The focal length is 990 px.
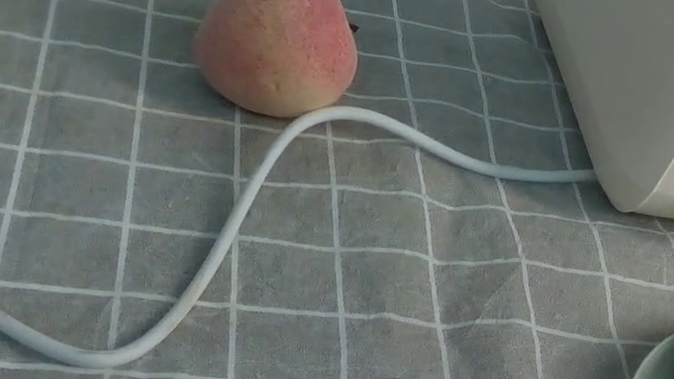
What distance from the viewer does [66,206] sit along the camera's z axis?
448 millimetres

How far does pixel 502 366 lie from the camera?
44.7 centimetres

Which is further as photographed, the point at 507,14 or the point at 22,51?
the point at 507,14

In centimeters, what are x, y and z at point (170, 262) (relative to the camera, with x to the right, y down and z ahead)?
(-7.3, 3.2, 44.4)

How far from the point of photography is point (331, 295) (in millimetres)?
459

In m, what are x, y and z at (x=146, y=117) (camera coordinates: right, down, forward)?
(-0.092, -0.035, 0.499)

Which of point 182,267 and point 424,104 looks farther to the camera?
point 424,104

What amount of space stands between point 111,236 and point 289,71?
4.64 inches

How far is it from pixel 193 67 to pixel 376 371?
19.7 cm

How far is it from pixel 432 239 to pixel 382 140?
68 mm

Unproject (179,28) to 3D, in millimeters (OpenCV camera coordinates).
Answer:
(-84, -86, 553)

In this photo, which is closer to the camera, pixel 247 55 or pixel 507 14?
pixel 247 55

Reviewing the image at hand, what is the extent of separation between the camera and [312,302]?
45.3cm

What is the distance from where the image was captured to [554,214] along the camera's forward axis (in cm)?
52.4

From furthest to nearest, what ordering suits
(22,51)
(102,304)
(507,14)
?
(507,14) > (22,51) > (102,304)

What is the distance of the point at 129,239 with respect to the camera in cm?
44.6

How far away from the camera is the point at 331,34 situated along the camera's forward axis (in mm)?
496

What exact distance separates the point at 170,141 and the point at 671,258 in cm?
27.0

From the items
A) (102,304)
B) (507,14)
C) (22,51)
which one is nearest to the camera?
(102,304)

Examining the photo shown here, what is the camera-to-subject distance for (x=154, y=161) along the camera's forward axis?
0.482m

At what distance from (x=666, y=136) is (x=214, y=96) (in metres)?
0.229

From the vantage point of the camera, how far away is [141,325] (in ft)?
1.369

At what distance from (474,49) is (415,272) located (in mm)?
184
